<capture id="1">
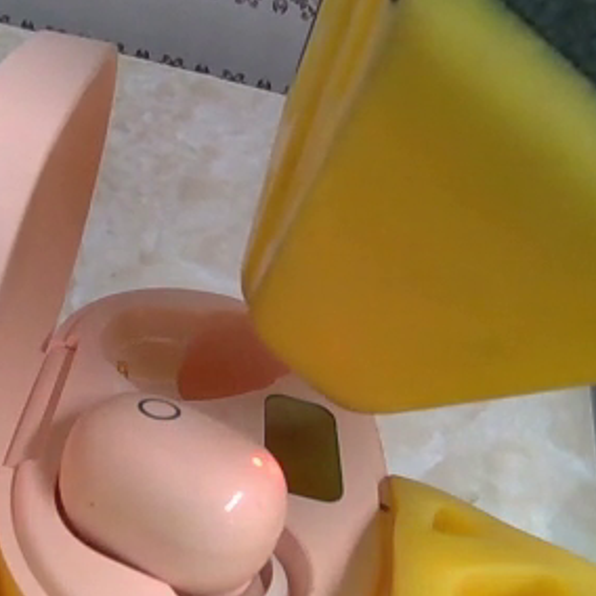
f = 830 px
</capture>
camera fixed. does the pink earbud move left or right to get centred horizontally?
right
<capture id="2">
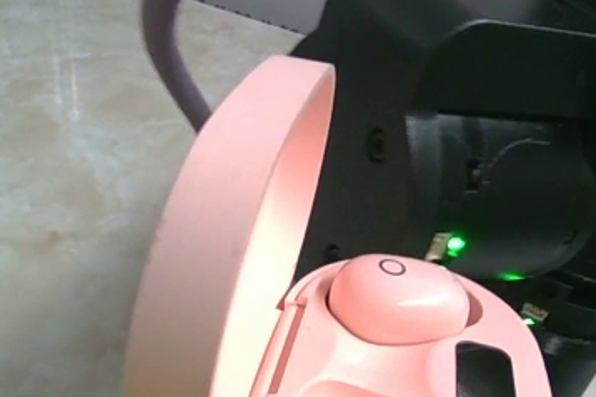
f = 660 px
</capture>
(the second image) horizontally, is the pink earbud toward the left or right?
right
